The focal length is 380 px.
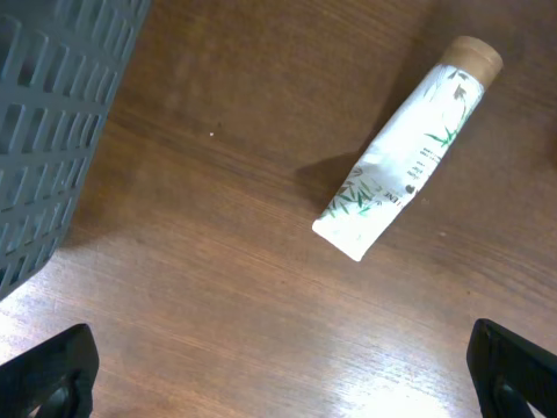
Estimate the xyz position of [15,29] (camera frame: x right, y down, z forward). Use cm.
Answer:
(-11.8, -8.0, 17.0)

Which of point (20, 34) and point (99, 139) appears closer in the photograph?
point (20, 34)

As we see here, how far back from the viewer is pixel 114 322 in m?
0.38

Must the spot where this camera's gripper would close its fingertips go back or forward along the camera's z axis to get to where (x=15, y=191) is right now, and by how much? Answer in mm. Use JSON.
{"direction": "forward", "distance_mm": 134}

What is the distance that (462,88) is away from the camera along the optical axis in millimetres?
304

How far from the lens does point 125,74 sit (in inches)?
13.58

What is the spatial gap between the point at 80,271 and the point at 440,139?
1.165 ft

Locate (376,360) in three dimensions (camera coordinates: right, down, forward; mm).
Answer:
(103, 158, 390)

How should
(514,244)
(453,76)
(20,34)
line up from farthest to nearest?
(514,244), (453,76), (20,34)

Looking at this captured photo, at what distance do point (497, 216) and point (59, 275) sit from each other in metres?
0.44

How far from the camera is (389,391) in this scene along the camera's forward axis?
396 millimetres

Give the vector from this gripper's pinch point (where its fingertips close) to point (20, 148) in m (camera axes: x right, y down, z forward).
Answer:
(-0.146, -0.068, 0.118)

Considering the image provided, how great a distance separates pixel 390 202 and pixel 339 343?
0.16 meters

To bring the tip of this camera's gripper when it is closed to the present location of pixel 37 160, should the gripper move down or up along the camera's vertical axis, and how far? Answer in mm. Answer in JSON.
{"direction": "up", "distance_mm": 65}

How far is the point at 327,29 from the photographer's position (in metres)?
0.34

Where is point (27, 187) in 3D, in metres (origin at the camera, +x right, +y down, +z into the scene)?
(-0.161, -0.014, 0.242)

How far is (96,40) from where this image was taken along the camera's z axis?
25.6 centimetres

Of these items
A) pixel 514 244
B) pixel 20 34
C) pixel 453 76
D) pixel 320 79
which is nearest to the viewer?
pixel 20 34

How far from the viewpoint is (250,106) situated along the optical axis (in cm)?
35.1

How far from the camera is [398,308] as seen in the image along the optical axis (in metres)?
0.38

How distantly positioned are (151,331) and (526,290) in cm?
38.6

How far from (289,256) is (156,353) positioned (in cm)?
17.0

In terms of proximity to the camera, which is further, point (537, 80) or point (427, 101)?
point (537, 80)

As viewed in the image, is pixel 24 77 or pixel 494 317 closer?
pixel 24 77

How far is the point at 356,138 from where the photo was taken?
0.36 meters

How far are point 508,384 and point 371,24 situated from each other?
1.100 ft

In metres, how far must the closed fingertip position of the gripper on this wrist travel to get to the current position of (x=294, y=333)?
0.30
